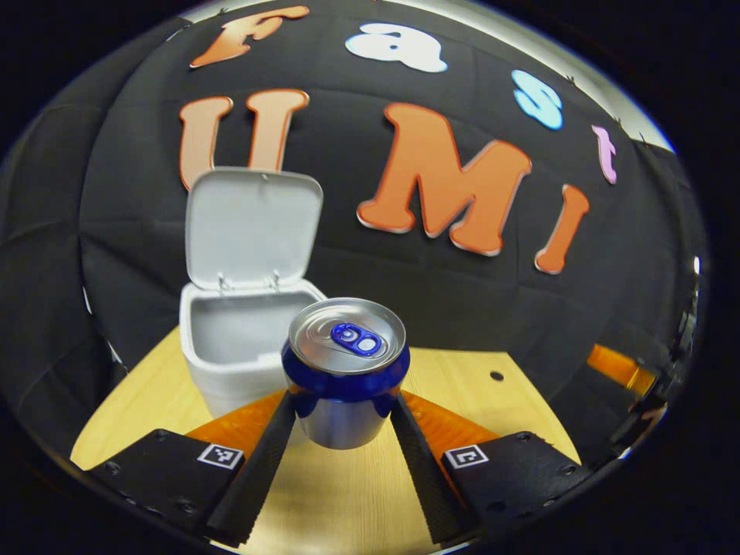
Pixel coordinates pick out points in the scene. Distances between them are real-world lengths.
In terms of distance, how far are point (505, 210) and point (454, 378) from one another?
20.82 inches

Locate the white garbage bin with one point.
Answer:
(236, 343)

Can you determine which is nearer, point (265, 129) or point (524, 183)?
point (265, 129)

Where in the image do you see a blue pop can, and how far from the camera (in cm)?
(345,374), 9.0 cm

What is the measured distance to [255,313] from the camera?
0.408 metres

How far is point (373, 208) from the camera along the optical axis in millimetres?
499

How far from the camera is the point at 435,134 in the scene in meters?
0.431

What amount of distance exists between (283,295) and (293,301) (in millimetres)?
24

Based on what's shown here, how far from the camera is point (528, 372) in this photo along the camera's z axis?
31.68 inches

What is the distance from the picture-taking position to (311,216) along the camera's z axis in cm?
40.3

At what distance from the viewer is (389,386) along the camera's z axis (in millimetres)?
98

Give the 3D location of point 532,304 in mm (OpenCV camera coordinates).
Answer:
(526, 94, 666)

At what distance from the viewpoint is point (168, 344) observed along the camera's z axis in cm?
48.5

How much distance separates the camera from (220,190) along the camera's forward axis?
0.287 m

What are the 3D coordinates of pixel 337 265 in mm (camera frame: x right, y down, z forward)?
(-74, -31, 556)

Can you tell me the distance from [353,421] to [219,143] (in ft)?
1.952

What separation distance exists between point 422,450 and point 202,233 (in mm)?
387
